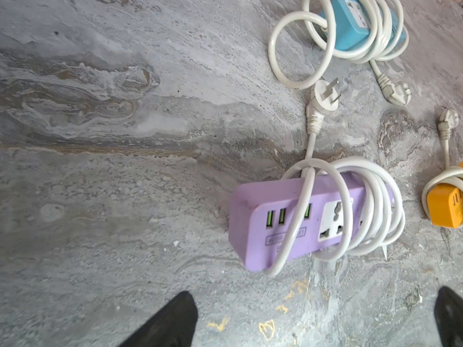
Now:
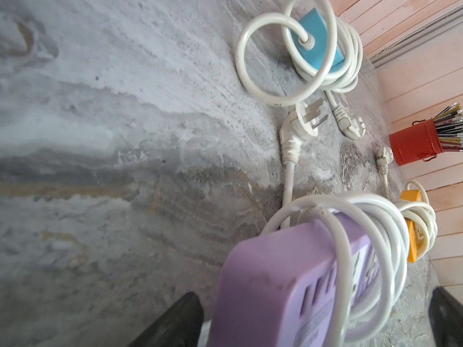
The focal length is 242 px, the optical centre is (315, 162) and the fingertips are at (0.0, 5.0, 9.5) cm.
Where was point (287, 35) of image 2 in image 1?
[309, 26]
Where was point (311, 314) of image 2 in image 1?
[280, 229]
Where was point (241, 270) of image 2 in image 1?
[238, 198]
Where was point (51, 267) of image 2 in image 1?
[162, 187]
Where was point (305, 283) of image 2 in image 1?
[267, 208]
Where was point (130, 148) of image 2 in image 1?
[196, 129]
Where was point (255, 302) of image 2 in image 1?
[241, 215]
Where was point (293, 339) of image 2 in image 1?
[264, 239]
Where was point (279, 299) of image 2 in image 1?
[248, 213]
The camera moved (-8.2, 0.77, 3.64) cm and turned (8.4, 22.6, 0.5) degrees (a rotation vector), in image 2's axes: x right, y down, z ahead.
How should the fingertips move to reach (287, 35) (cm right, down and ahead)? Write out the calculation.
Match in image 1: (309, 26)
Lens distortion: small
Without the rotation = (309, 26) rotated by (-8.4, -22.6, -0.5) degrees = (210, 60)
Shift in x = 210 - 287 = -77 px
Pixels from centre = 210 - 315 = -105 px
Depth = (focal length × move right - pixels from centre × move ahead) / shift = (242 × (-8.2) - (-105) × 3.64) / (-77) = (-1984.4 - (-382.2)) / (-77) = -1602.2 / (-77) = 20.8 cm
Right of the camera ≈ -2.4 cm
Down from the camera ≈ -10.3 cm
Offset = (right, down, depth) - fingertips = (-2.4, -10.3, 20.8) - (0.0, 5.0, 9.5) = (-2.4, -15.3, 11.3) cm
Between the fingers? no
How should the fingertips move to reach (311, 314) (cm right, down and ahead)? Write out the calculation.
Match in image 1: (280, 229)
Lens distortion: small
Without the rotation = (280, 229) rotated by (-8.4, -22.6, -0.5) degrees = (165, 285)
Shift in x = 165 - 311 = -146 px
Pixels from centre = 165 - 315 = -150 px
Depth = (focal length × move right - pixels from centre × move ahead) / shift = (242 × (-8.2) - (-150) × 3.64) / (-146) = (-1984.4 - (-546)) / (-146) = -1438.4 / (-146) = 9.9 cm
Right of the camera ≈ -0.1 cm
Down from the camera ≈ 5.8 cm
Offset = (right, down, depth) - fingertips = (-0.1, 5.8, 9.9) - (0.0, 5.0, 9.5) = (-0.1, 0.8, 0.4) cm
Between the fingers? yes
